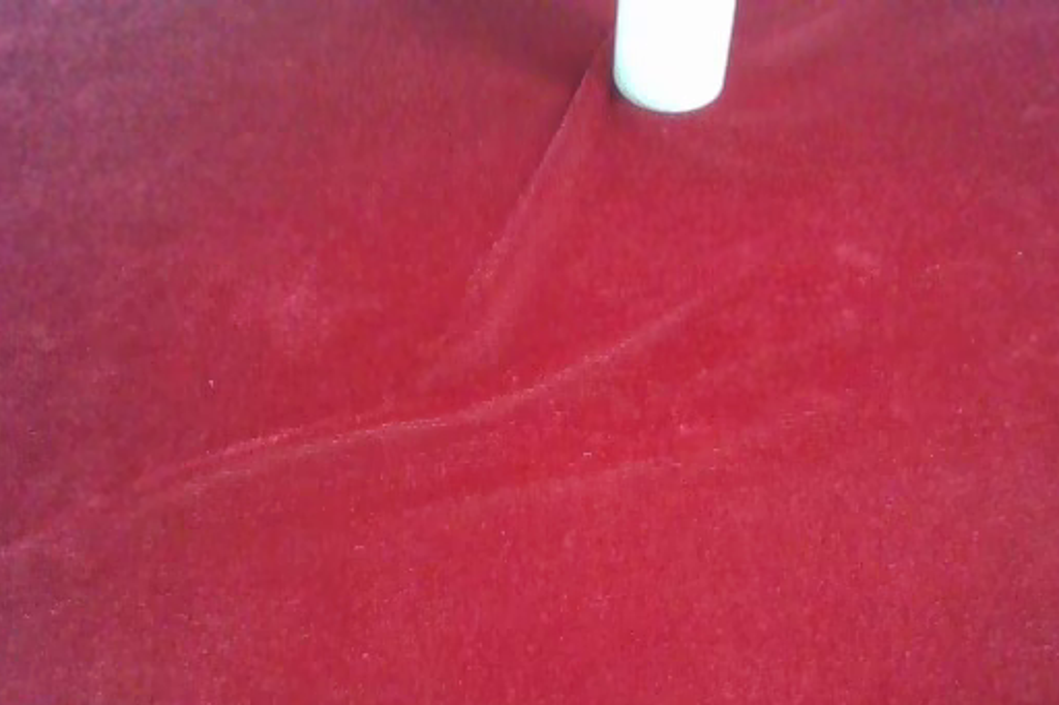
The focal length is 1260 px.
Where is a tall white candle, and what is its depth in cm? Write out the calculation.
Pixel: (669, 46)
Edge pixels: (613, 57), (729, 57)
Span in pixels = 729 − 613 = 116 px
Actual span ≈ 4.9 cm
Depth = focal length × actual span ÷ span in pixels = 1260 × 4.9 ÷ 116 = 53.2 cm
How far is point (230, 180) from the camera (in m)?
0.51
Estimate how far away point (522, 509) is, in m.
0.43
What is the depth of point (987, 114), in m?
0.55
